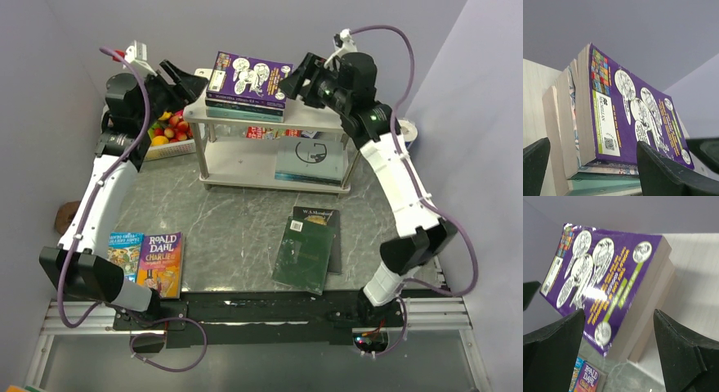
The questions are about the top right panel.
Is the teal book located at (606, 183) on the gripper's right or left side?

From what I can see, right.

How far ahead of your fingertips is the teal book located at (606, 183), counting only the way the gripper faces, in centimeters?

I'd say 0.6 cm.

